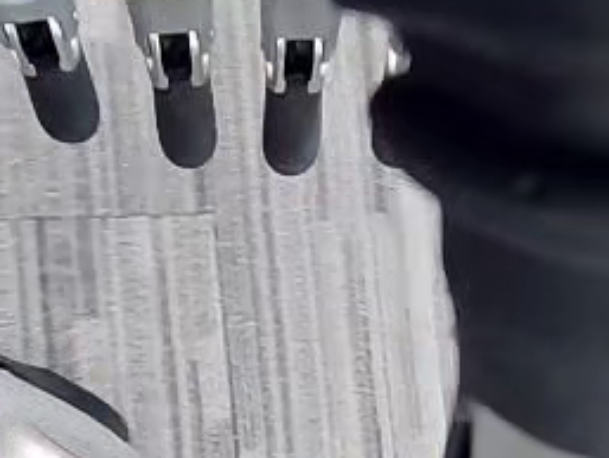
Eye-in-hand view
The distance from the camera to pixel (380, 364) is 29.3 inches.
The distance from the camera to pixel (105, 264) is 23.7 inches.
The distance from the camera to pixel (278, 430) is 26.3 inches.
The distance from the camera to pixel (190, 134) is 7.2 inches.
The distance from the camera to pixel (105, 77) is 24.8 inches.
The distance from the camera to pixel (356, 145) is 30.3 inches.
